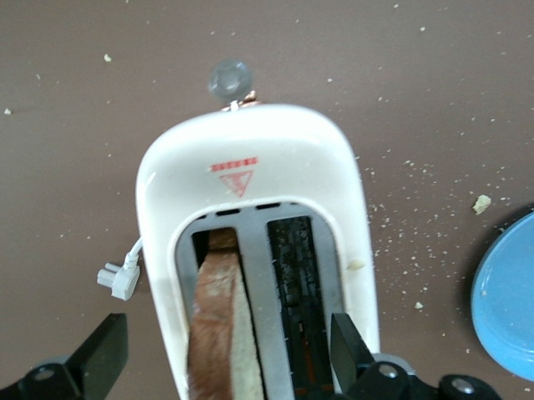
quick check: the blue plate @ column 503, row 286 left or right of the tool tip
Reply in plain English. The side of the gripper that the blue plate @ column 503, row 286 is on is the right.
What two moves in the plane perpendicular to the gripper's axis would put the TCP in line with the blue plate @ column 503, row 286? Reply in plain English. Aligning the claw with the blue plate @ column 503, row 286 in the gripper's frame takes 26.7 centimeters right and 5.2 centimeters down.
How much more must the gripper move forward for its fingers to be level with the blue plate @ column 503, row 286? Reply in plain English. The gripper's remaining advance to be level with the blue plate @ column 503, row 286 is 18.2 centimeters.
